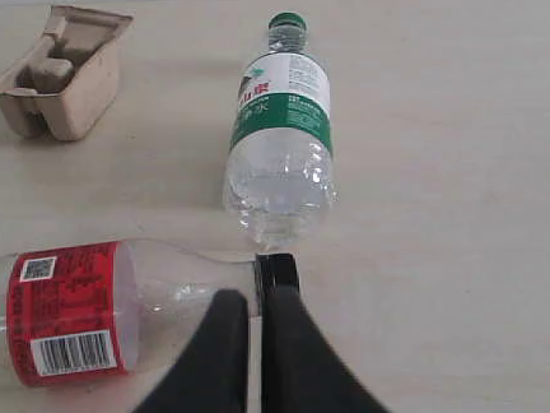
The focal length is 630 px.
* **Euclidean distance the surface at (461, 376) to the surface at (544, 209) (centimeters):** 13.4
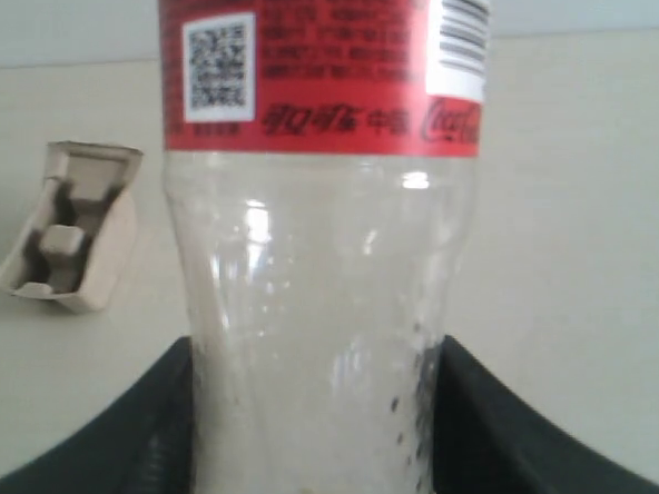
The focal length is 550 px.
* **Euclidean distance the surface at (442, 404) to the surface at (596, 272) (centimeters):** 33.2
